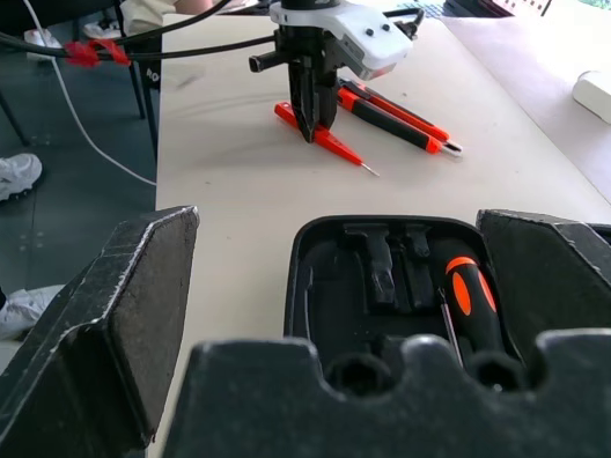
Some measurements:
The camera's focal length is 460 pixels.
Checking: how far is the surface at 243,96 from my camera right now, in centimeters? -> It's roughly 45 cm from the lens.
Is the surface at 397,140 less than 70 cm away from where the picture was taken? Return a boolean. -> true
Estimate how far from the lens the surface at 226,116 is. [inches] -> Estimated at 17 in.
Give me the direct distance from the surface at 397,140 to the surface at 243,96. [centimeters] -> About 16 cm.
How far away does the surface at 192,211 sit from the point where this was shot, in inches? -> Roughly 4 in.
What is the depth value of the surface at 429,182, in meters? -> Approximately 0.37 m.
